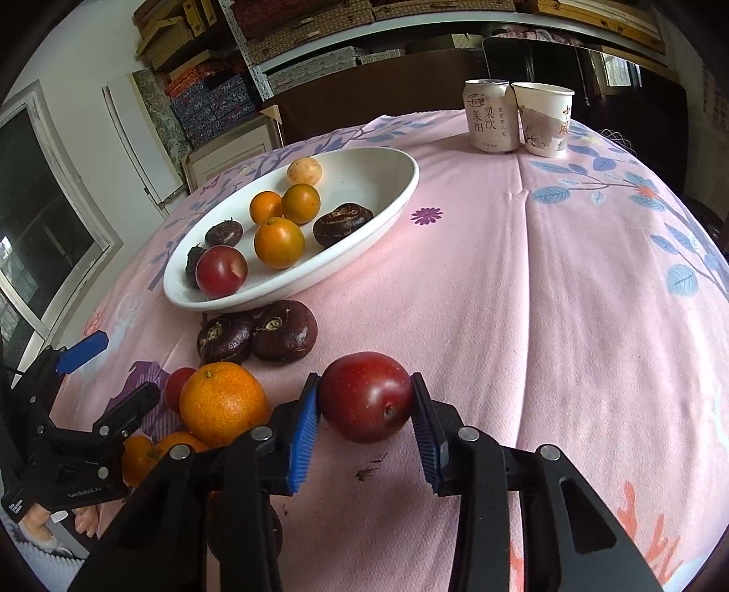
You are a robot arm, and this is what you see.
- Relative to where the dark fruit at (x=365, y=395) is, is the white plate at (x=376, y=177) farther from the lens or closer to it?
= farther
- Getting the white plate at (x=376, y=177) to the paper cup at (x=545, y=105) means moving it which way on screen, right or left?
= right
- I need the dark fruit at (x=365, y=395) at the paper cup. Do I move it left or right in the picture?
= right
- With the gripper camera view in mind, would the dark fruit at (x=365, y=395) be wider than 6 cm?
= Nope
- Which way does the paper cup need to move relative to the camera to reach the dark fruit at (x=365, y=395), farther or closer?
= closer
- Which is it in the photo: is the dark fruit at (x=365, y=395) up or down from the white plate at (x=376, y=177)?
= down
